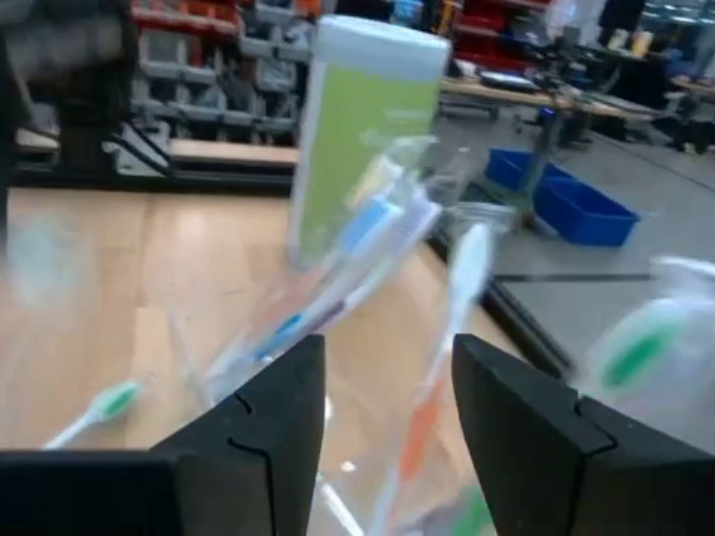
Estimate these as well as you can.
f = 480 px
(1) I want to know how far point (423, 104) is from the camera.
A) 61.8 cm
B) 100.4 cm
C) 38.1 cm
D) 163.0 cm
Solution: C)
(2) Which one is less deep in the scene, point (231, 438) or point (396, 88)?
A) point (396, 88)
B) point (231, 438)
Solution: B)
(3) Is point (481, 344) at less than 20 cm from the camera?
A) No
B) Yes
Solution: B)
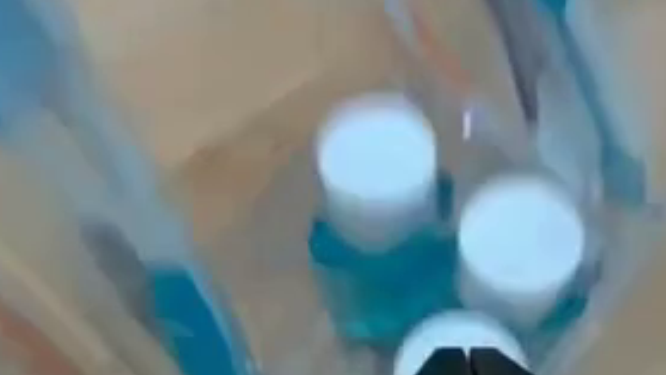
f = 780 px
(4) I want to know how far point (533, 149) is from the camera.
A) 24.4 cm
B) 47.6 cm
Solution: A)
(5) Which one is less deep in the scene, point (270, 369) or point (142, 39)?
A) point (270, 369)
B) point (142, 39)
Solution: A)
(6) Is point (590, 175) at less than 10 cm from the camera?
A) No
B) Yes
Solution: A)
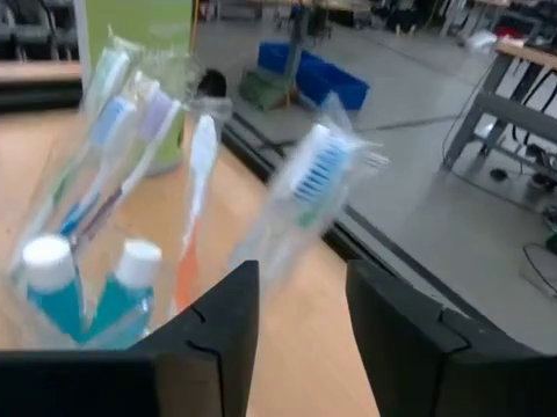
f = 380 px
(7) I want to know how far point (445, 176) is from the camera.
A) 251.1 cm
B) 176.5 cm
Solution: A)
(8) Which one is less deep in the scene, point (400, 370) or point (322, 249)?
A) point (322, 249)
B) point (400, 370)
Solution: B)
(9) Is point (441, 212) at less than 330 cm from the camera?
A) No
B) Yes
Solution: B)
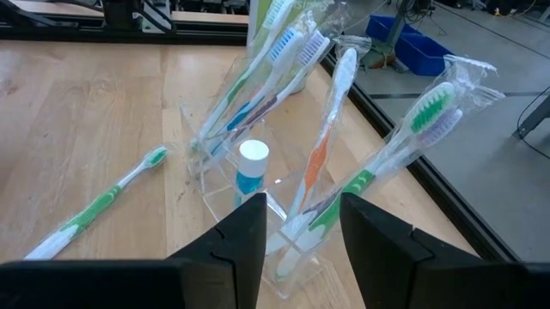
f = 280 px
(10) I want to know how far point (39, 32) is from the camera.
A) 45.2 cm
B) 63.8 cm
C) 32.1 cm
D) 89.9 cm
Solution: A)
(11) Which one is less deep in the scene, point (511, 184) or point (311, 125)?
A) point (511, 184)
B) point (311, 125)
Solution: B)
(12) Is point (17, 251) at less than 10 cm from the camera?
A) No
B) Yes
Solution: A)
